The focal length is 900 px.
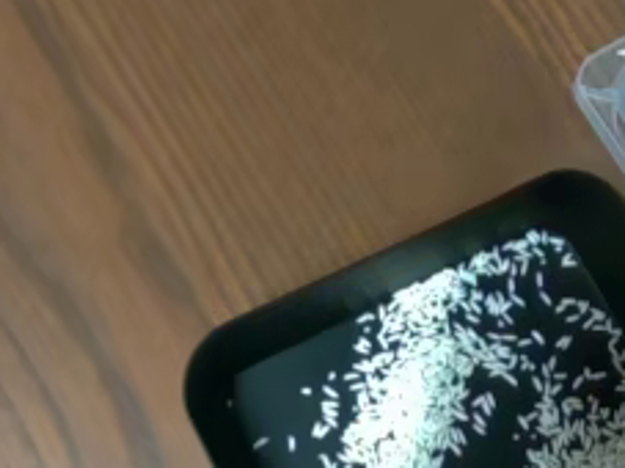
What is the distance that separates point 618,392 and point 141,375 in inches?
7.59

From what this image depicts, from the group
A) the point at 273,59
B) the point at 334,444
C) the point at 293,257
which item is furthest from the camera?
the point at 273,59

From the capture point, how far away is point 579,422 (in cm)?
35.2

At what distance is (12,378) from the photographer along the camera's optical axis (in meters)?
0.350

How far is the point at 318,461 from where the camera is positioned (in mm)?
342

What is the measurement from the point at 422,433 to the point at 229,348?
0.083m

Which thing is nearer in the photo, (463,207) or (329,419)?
(329,419)

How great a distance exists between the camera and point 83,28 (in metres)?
0.407

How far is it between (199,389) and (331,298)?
0.063 metres

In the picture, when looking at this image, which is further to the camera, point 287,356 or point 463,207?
point 463,207

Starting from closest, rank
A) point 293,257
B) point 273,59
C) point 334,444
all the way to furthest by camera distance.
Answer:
point 334,444
point 293,257
point 273,59

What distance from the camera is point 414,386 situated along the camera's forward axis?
0.354 meters

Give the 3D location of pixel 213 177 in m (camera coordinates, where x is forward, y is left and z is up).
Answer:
(0.385, 0.040, 0.023)

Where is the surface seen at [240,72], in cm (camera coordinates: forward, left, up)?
(40.4, 3.0, 7.0)

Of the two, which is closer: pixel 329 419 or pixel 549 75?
pixel 329 419

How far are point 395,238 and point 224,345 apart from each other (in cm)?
8.6

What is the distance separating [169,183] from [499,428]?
17.0 cm

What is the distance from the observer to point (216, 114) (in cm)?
39.6

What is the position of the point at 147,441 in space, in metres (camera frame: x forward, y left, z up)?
(0.343, 0.062, -0.080)

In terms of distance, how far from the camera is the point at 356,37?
415mm

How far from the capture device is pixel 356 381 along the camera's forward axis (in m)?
0.353

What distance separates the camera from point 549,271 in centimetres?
37.5

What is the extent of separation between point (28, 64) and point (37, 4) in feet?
0.100
